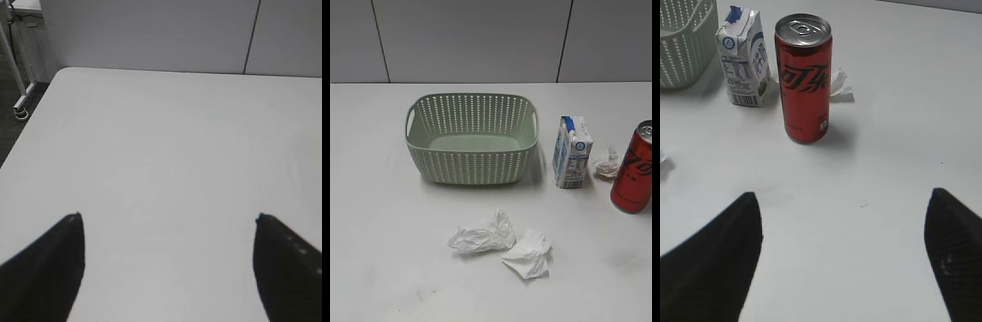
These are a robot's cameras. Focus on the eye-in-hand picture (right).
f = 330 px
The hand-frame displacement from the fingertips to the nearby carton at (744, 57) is 4.4 inches to the left, 0.4 inches up and 11.4 inches forward.
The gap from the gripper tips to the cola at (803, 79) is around 9.1 inches.
